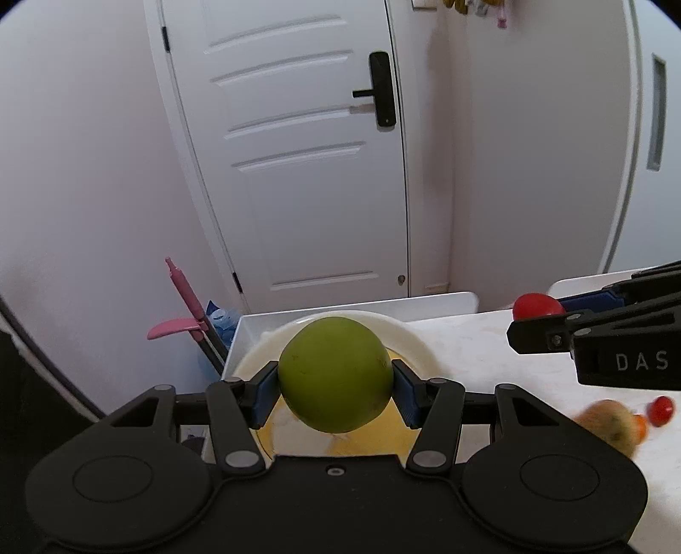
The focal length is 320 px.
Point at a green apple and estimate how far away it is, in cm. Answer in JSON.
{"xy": [334, 368], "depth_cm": 12.1}
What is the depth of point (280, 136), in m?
1.02
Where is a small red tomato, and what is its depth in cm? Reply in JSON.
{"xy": [533, 304], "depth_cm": 15.0}
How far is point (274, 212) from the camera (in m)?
1.21
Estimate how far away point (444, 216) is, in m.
1.22
